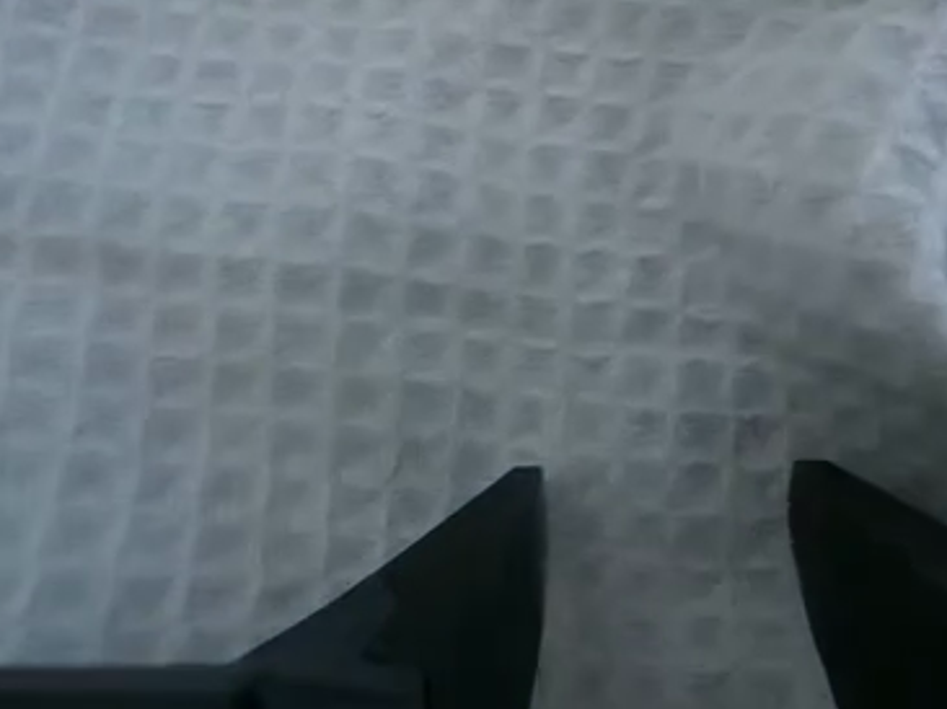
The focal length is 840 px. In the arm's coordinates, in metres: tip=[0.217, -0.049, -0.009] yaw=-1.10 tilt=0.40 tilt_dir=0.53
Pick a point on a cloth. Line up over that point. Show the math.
Cloth: pixel (526, 218)
Going straight down, the gripper lands at: (664, 501)
Error right in the picture ≈ -0.019 m
Error up in the picture ≈ 0.038 m
Picture right, in the arm's axes = (cos(yaw), sin(yaw)) = (cos(-1.10), sin(-1.10)) = (0.454, -0.891)
Picture up, in the arm's axes = (-sin(yaw), cos(yaw)) = (0.891, 0.454)
Move = error right * picture right + error up * picture up = -0.019 * (0.454, -0.891) + 0.038 * (0.891, 0.454) = (0.025, 0.034) m
Goal = tip + move = (0.217, -0.049) + (0.025, 0.034) = (0.242, -0.015) m
Length of the move = sqrt(0.025^2 + 0.034^2) = 0.042 m
Already lined up (within 0.02 m)? 0.042 >= 0.02, so no
